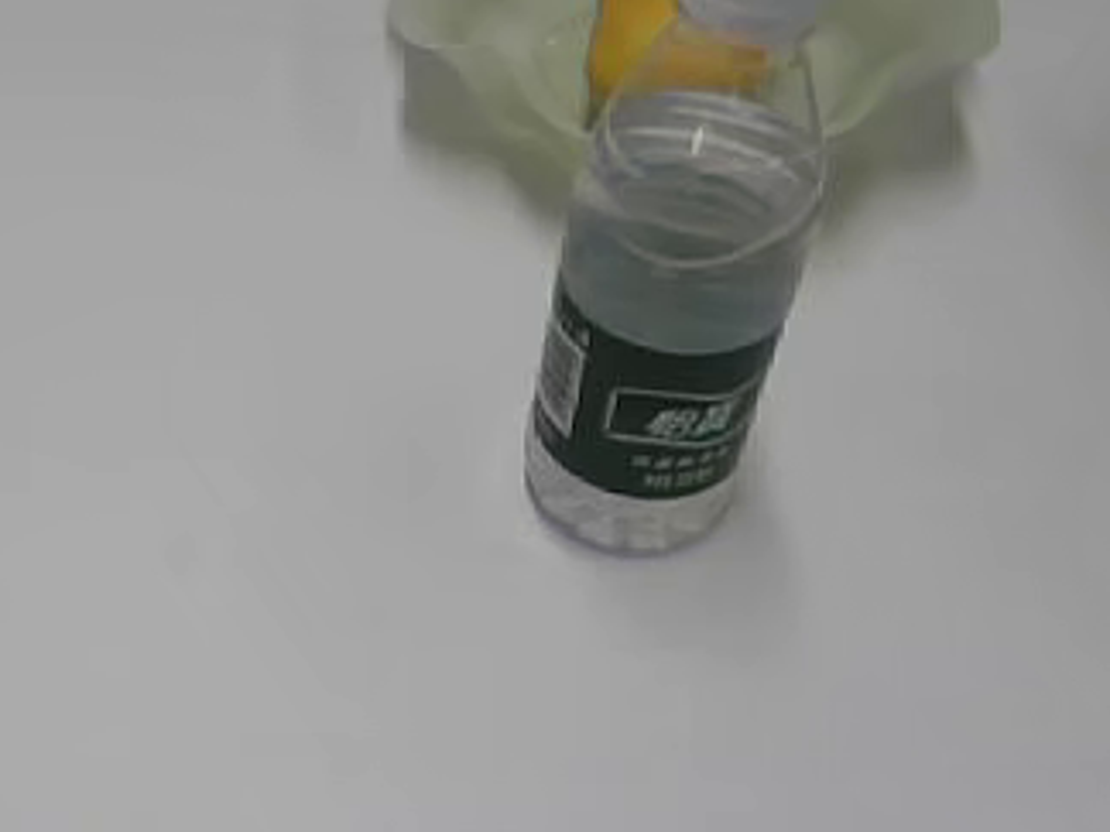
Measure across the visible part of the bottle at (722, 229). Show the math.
True span: about 5.3 cm
Edge pixels: (577, 191), (803, 250)
Apparent span = sqrt((803 - 577)^2 + (250 - 191)^2) = 234 px
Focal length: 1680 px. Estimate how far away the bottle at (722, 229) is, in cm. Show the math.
Depth = focal length * true span / apparent span = 1680 * 5.3 / 234 = 38.1 cm
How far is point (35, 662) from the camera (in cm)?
42.4
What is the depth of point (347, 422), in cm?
48.5
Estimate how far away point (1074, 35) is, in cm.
63.7
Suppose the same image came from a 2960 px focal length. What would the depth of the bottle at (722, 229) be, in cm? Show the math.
Depth = focal length * true span / apparent span = 2960 * 5.3 / 234 = 67.0 cm
